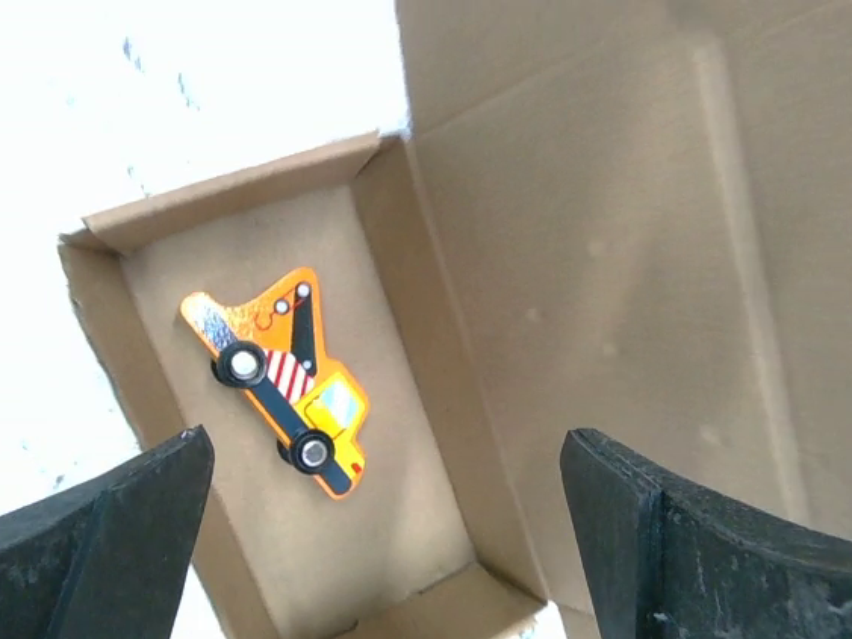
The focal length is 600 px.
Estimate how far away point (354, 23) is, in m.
0.23
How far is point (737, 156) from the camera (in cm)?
12.2
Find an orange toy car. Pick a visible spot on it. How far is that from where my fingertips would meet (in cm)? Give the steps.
Where the fingertips would meet: pixel (385, 439), depth ≈ 14.9 cm
Orange toy car: pixel (267, 347), depth ≈ 20.7 cm
Ahead = object depth - fingertip depth = 20.7 - 14.9 = 5.8 cm
Right of the fingertips ≈ -4.4 cm
Down from the fingertips ≈ -2.5 cm
Straight-line distance = √(ahead² + right² + down²) = √(5.8² + (-4.4)² + (-2.5)²) = 7.7 cm
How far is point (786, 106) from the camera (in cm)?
11.3
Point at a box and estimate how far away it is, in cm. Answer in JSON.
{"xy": [624, 235], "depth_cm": 14.7}
